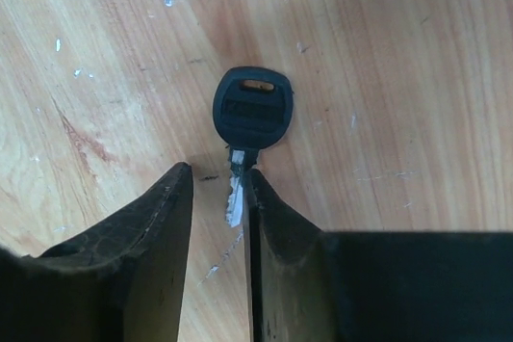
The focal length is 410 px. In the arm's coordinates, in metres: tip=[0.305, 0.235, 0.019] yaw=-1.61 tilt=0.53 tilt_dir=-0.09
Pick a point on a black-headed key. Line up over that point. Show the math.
Black-headed key: pixel (253, 109)
Going straight down, the gripper lands at: (216, 168)
Gap right in the picture ≈ 0.014 m
Gap up in the picture ≈ 0.025 m
Picture right, in the arm's axes = (cos(yaw), sin(yaw)) = (cos(-1.61), sin(-1.61)) = (-0.039, -0.999)
Picture up, in the arm's axes = (-sin(yaw), cos(yaw)) = (0.999, -0.039)
Move = gap right × picture right + gap up × picture up = 0.014 × (-0.039, -0.999) + 0.025 × (0.999, -0.039) = (0.024, -0.015) m
Goal = tip + move = (0.305, 0.235) + (0.024, -0.015) = (0.329, 0.220) m
Length of the move = √(0.024² + (-0.015)²) = 0.028 m
Lined up before the move (within 0.02 m)? 0.028 ≥ 0.02, so no
